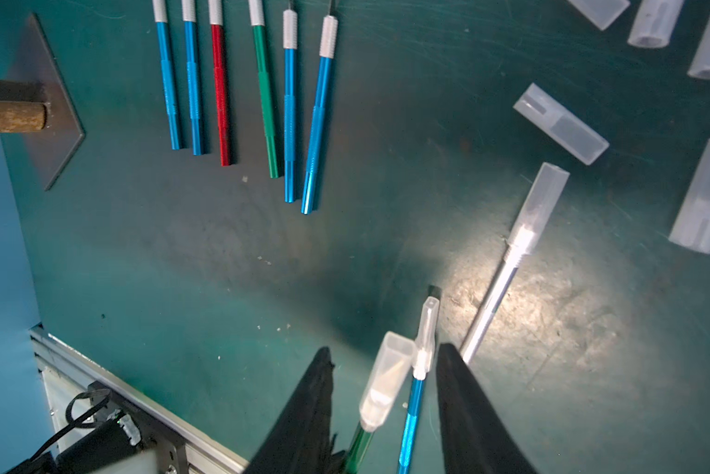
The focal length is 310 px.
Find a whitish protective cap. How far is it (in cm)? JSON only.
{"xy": [432, 303], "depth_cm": 18.2}
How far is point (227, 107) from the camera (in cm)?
23.3
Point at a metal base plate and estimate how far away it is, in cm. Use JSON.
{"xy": [52, 145], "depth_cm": 37.2}
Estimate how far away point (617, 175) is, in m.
0.138
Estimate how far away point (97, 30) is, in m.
0.295
